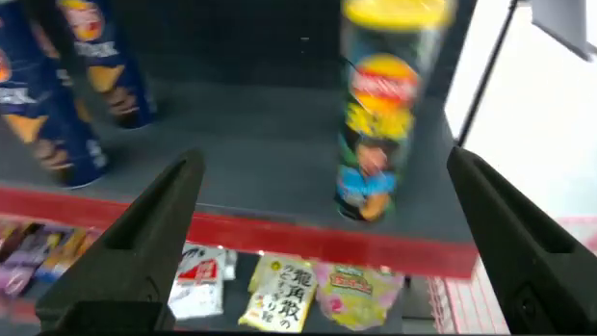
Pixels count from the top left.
How far off is pixel <31, 63> from pixel <137, 20>? In mm, please. Answer: 317 millimeters
How far off is pixel <42, 132> from pixel <278, 126>? In mm, please. Answer: 286 millimeters
How far off is pixel <262, 244> from pixel <189, 132>? In mm, please. Answer: 210 millimeters
Let me know the depth of pixel <278, 126>. In mm, please. Answer: 479 millimeters
